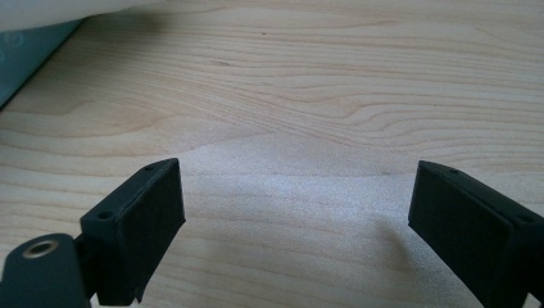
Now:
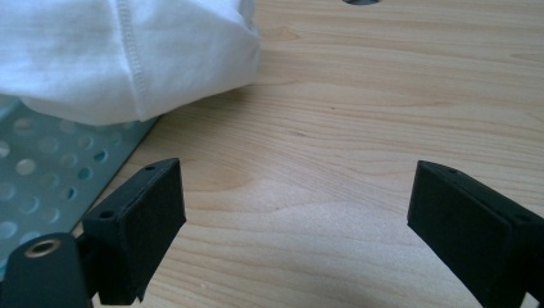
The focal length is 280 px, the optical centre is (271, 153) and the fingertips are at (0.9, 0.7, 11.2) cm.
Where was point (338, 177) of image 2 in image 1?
[266, 107]
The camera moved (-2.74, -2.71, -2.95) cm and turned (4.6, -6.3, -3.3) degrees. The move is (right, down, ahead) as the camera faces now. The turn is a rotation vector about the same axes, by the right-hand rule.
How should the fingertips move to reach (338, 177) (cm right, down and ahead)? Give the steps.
In image 1: (266, 107)
Lens distortion: small
Without the rotation = (266, 107) rotated by (-4.6, 6.3, 3.3) degrees = (299, 130)
Shift in y = 130 - 177 = -47 px
Pixels from centre = 130 - 153 = -23 px
Depth = (focal length · move down - pixels from centre · move ahead) / shift = (280 · (-2.71) - (-23) · (-2.95)) / (-47) = (-758.8 - 67.85) / (-47) = -826.65 / (-47) = 17.6 cm
Right of the camera = (x - centre x) · depth / focal length = (338 - 271) · 17.6 / 280 = 4.2 cm
Down from the camera = (y - centre y) · depth / focal length = (177 - 153) · 17.6 / 280 = 1.5 cm
Offset = (right, down, depth) - fingertips = (4.2, 1.5, 17.6) - (0.9, 0.7, 11.2) = (3.3, 0.8, 6.4) cm
Between the fingers? no
